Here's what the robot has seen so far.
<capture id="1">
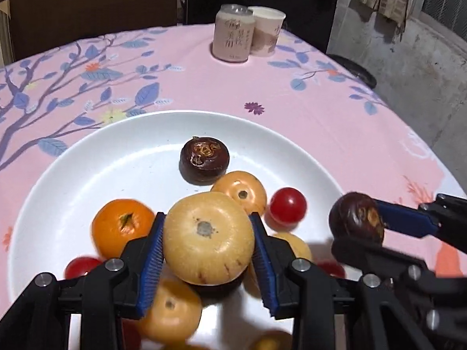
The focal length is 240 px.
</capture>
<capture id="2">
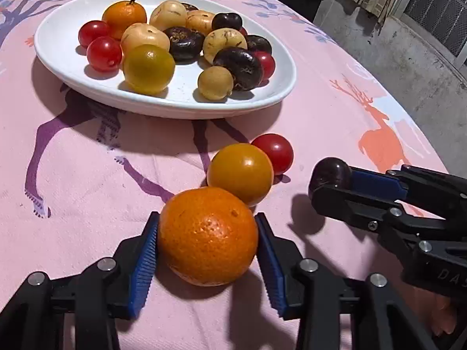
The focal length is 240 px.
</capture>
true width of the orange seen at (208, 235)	4cm
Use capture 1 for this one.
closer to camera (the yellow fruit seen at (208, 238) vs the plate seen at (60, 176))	the yellow fruit
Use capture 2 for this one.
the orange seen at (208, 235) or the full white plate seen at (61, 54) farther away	the full white plate
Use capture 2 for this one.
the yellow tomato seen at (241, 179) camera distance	12cm
